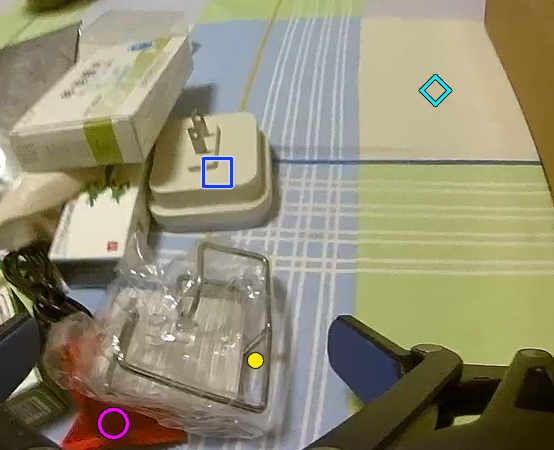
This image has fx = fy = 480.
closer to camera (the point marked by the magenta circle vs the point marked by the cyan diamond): The point marked by the magenta circle.
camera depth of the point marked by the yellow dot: 0.179 meters.
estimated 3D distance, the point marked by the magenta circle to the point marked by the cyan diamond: 0.269 meters.
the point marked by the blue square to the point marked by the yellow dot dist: 0.096 meters.
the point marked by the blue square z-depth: 0.232 meters.
